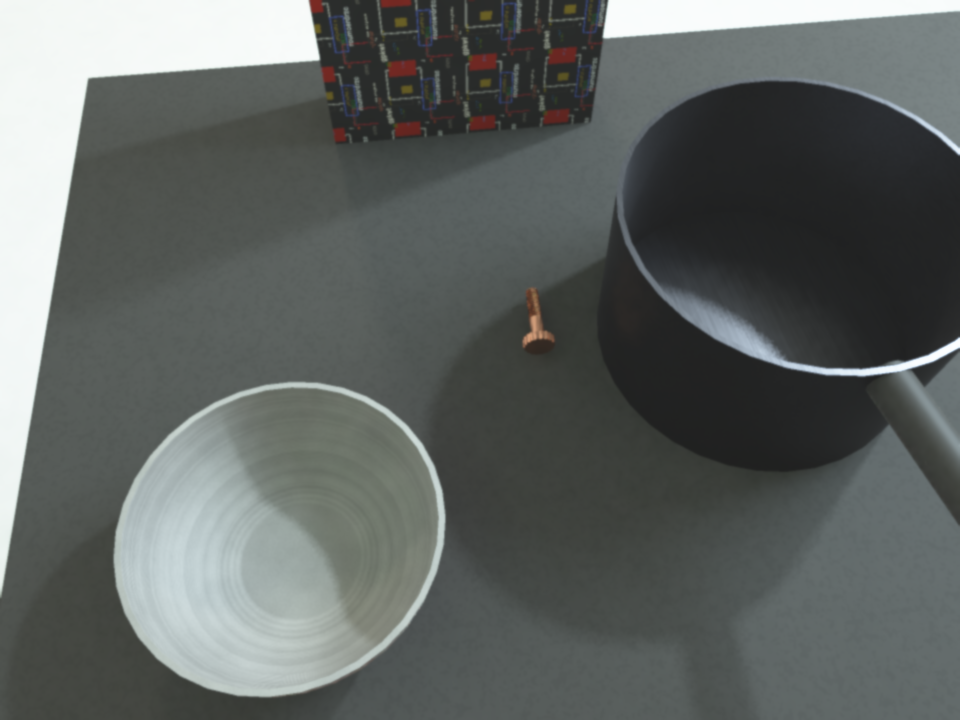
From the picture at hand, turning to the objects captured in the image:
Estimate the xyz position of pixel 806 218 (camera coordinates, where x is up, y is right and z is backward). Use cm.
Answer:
(9.4, 21.8, -58.3)

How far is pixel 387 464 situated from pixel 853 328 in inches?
11.94

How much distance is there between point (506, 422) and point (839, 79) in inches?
15.51

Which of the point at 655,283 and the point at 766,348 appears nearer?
the point at 655,283

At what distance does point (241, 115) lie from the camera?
0.65m

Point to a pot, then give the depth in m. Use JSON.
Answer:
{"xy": [788, 275], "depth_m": 0.569}

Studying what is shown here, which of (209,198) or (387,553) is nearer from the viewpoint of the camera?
(387,553)

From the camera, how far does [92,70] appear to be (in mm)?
1862

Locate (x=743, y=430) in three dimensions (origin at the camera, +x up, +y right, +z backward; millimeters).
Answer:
(-37, 140, -465)

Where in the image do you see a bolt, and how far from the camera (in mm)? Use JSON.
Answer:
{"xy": [537, 334], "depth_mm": 527}

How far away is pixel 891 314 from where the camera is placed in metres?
0.55

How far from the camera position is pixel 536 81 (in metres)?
0.61

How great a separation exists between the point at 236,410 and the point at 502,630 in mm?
182

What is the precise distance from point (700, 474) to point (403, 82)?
0.32 meters

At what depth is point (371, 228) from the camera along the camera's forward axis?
0.59m

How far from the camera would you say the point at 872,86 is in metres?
0.67

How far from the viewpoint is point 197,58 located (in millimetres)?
1882

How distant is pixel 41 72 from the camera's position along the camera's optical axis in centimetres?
185.8

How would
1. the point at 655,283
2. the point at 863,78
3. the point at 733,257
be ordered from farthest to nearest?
the point at 863,78 → the point at 733,257 → the point at 655,283
